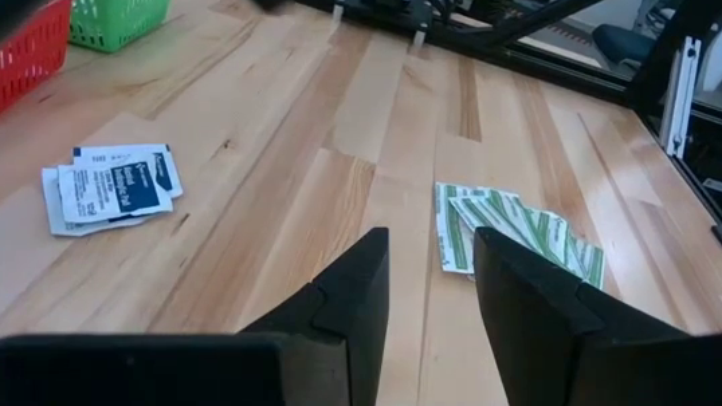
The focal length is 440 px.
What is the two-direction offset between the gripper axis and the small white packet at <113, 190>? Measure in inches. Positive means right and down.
(-6.4, 1.3)
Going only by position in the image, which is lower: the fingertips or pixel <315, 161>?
the fingertips
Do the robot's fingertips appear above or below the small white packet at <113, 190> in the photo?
below
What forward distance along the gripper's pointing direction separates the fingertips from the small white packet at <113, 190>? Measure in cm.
11.9
